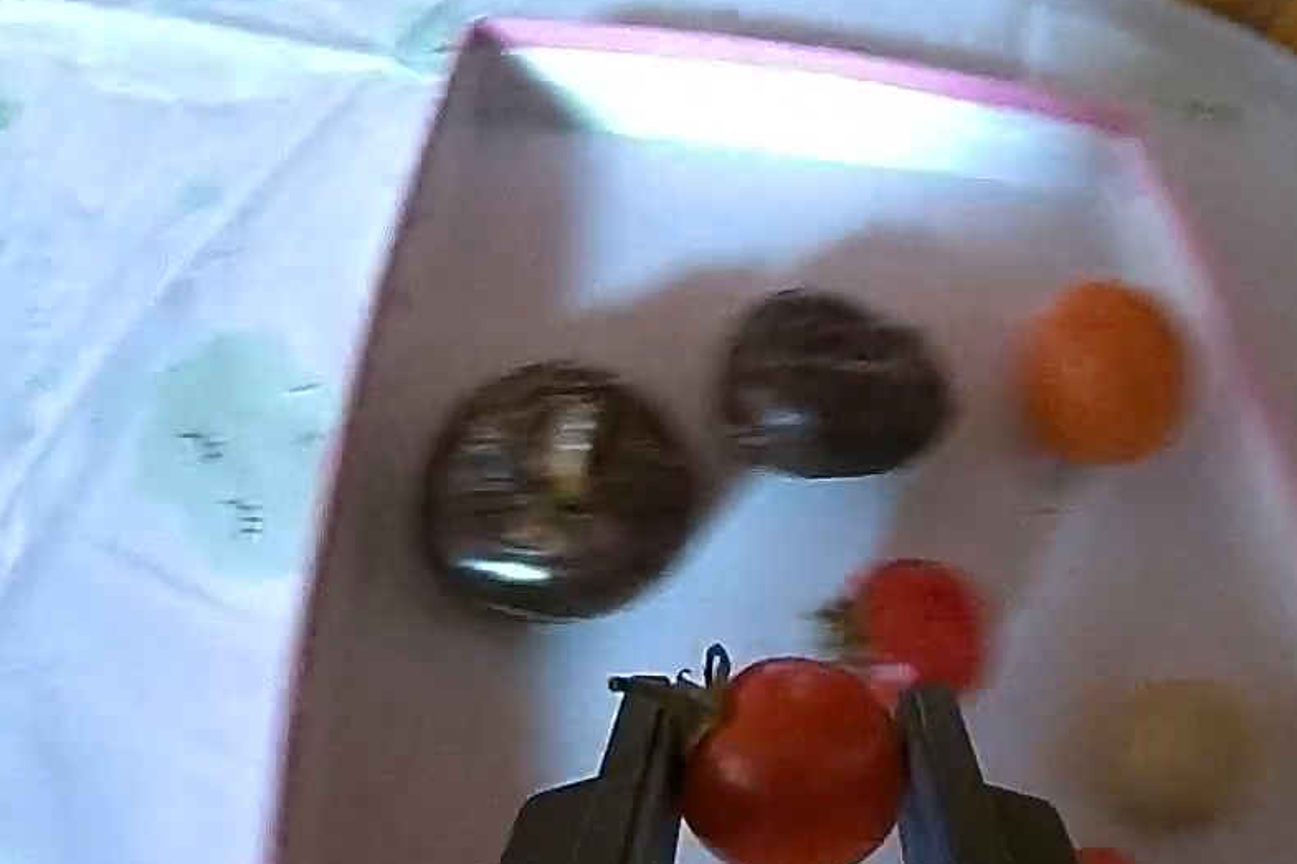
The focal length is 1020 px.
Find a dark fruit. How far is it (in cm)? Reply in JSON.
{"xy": [823, 387], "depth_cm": 18.4}
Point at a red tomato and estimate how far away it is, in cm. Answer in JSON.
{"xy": [795, 769], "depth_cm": 10.2}
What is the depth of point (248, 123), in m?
0.24
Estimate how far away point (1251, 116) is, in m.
0.36
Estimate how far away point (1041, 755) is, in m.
0.17
